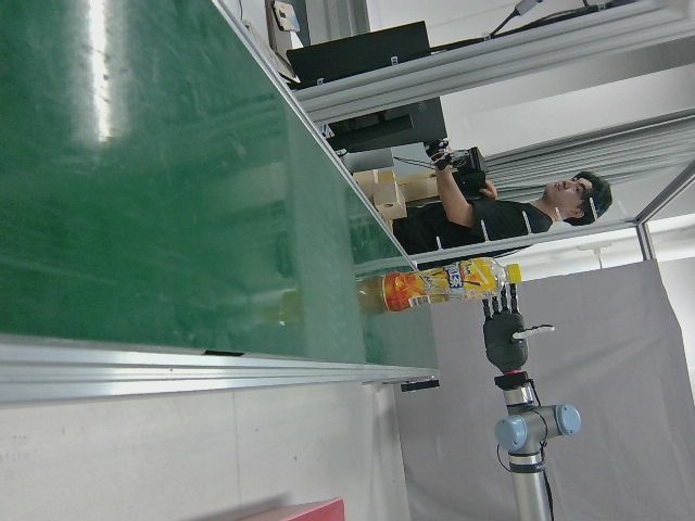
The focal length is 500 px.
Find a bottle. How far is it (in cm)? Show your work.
Pixel: (428, 284)
Edges: (437, 268), (443, 301)
Size in the image = √((443 - 437)² + (301 - 268)²) = 34 px
Real size ≈ 6.0 cm
Depth = focal length · real size / size in the image = 500 · 6.0 / 34 = 88.2 cm
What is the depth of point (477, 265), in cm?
88.3
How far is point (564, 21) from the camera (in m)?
0.660
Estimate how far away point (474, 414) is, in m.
1.666
